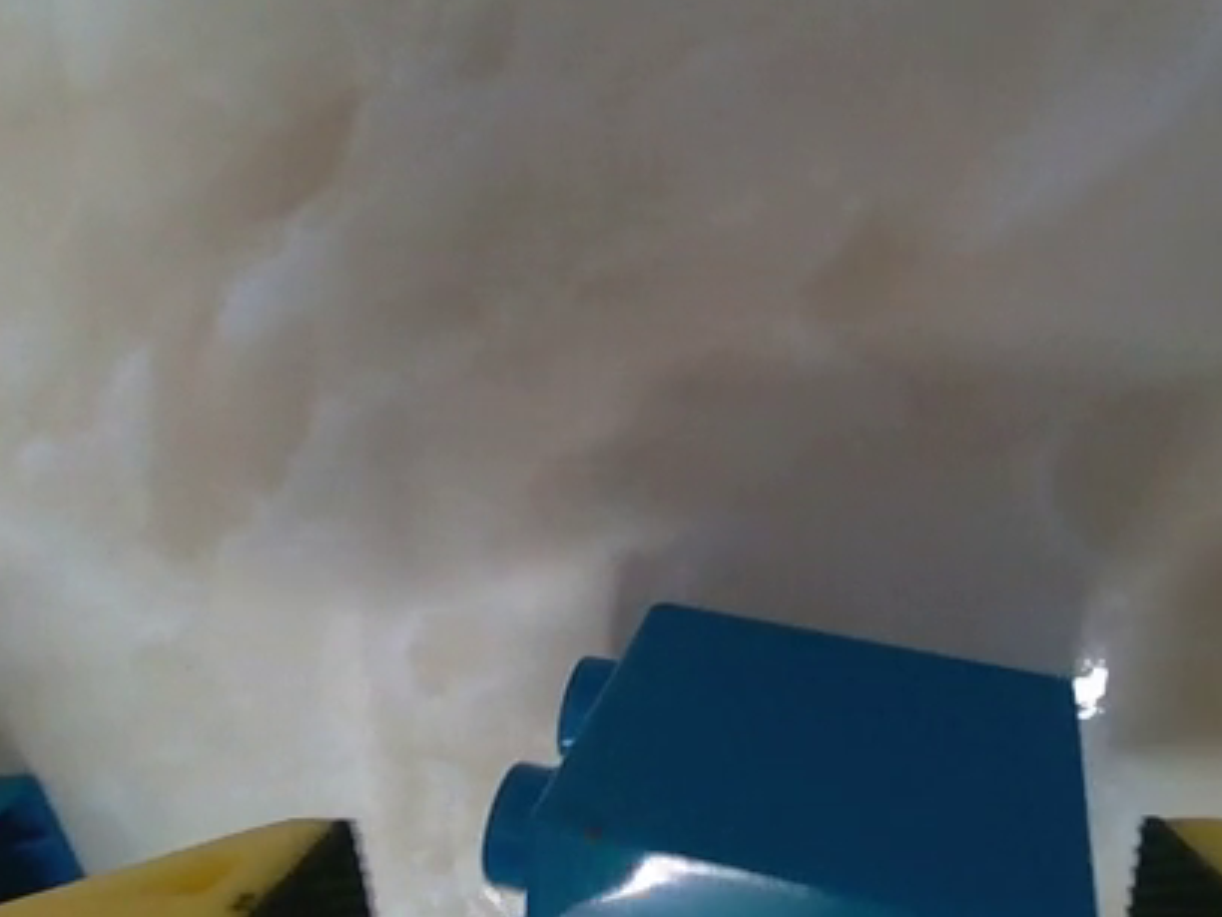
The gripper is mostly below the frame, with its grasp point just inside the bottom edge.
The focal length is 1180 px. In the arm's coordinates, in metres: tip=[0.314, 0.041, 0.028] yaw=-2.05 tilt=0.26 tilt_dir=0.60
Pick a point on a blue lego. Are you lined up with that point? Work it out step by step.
Blue lego: at (801, 855)
Spot straight below the gripper: (754, 877)
Offset right in the picture ≈ 0.006 m
Offset up in the picture ≈ 0.011 m
Picture right, in the arm's axes = (cos(yaw), sin(yaw)) = (cos(-2.05), sin(-2.05)) = (-0.461, -0.887)
Picture up, in the arm's axes = (-sin(yaw), cos(yaw)) = (0.887, -0.461)
Move = offset right × picture right + offset up × picture up = 0.006 × (-0.461, -0.887) + 0.011 × (0.887, -0.461) = (0.007, -0.010) m
Target = tip + move = (0.314, 0.041) + (0.007, -0.010) = (0.321, 0.031) m
Distance to move = √(0.007² + (-0.010)²) = 0.012 m
Lined up (within 0.02 m)? 0.012 < 0.02, so yes
